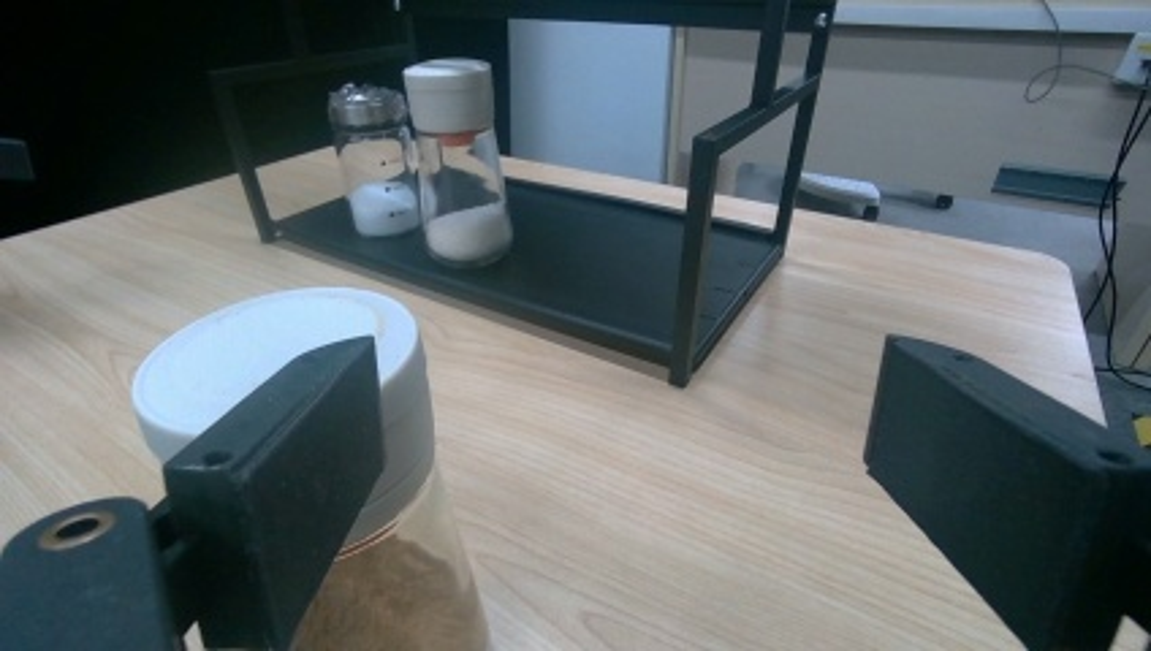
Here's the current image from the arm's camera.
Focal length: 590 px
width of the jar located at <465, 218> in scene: 2 inches
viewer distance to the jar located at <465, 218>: 18 inches
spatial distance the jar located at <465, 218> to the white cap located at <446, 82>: 4 inches
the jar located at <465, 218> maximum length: 6 inches
